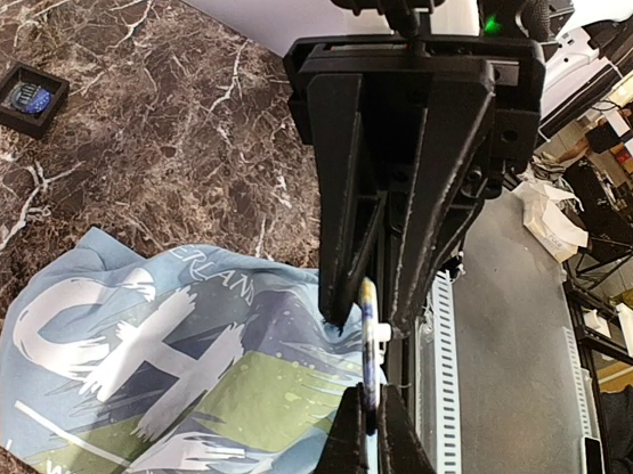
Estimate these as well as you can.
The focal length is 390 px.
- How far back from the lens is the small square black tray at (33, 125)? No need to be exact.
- approx. 27 cm
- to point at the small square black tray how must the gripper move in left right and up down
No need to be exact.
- left by 29 cm / up by 4 cm
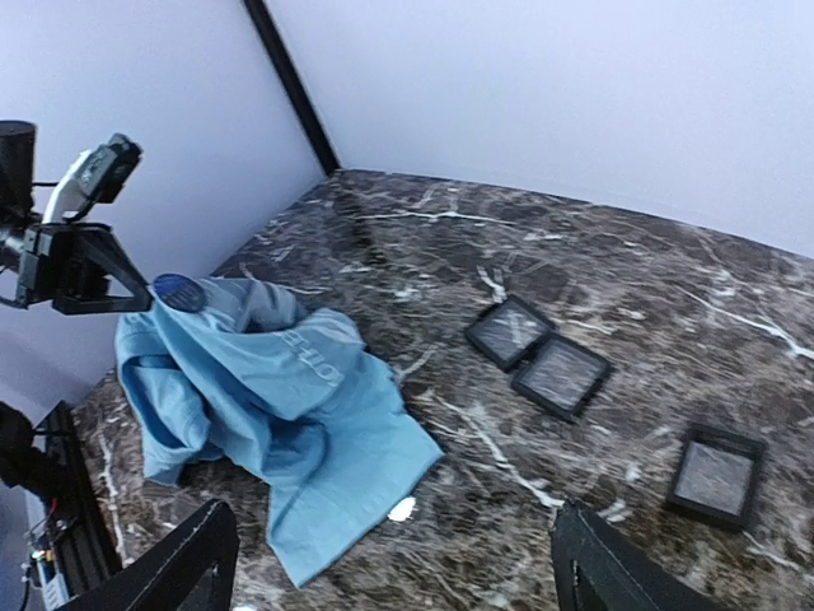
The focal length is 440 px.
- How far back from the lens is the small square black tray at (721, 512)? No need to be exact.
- approx. 22 cm
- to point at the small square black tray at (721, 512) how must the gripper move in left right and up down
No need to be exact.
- right by 22 cm / down by 13 cm
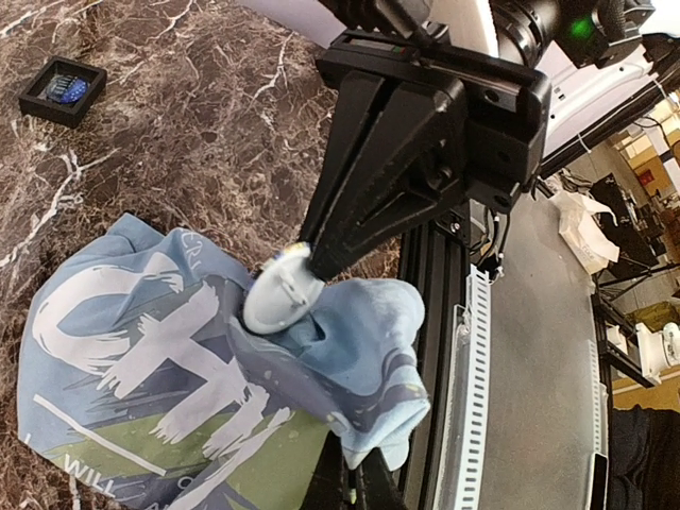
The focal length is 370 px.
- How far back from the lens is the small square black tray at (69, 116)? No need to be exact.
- approx. 25 cm
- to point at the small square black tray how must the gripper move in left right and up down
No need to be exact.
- left by 24 cm / up by 10 cm
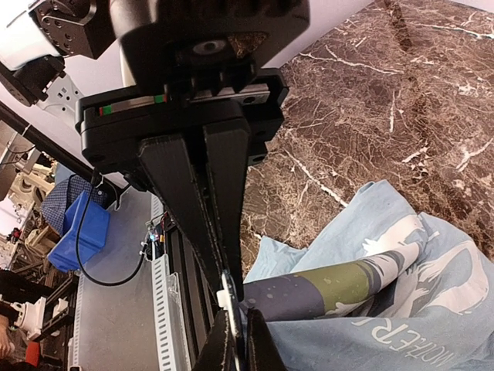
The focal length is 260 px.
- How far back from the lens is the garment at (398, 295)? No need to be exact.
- approx. 17 cm
